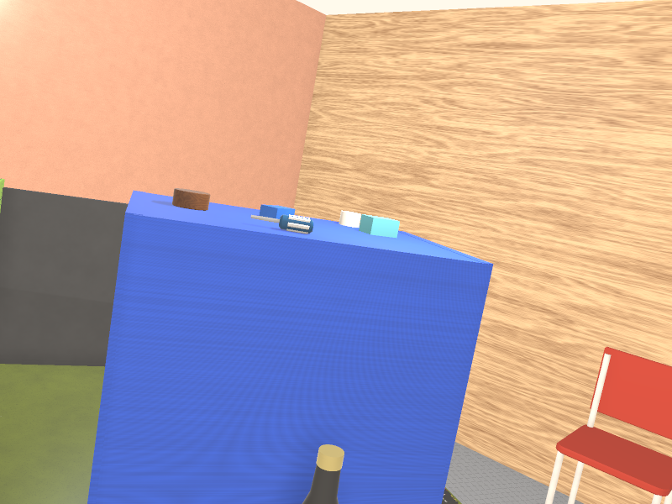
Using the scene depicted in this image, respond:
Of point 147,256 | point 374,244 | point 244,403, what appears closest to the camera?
point 147,256

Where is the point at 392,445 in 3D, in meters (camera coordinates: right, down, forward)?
(0.072, 0.245, 0.745)

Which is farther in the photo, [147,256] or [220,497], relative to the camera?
[220,497]

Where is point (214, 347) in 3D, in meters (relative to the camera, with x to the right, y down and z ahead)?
(-0.135, 0.106, 0.653)

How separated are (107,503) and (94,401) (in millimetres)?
603

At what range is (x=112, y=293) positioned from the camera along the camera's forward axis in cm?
136.7

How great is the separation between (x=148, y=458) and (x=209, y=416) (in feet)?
0.261

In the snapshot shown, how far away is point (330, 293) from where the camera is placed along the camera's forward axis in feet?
2.240

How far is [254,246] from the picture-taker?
646mm

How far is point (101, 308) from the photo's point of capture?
1.364 m

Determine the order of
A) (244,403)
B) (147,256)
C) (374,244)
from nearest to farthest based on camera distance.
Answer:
(147,256) < (244,403) < (374,244)

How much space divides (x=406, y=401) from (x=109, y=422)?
1.144 feet

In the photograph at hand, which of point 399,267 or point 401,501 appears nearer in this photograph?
point 399,267

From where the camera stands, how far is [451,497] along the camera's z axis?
1.005 metres

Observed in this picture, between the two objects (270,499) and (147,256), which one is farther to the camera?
(270,499)

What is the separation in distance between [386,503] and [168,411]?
0.311 metres

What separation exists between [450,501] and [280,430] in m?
0.447

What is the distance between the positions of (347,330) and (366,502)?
23.3cm

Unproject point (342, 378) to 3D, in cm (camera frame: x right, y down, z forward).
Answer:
(0.8, 15.2, 70.7)

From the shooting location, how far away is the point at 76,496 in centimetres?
88.5

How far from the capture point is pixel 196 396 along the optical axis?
65.8cm

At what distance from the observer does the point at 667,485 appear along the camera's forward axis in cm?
229.8

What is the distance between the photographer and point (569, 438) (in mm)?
2600
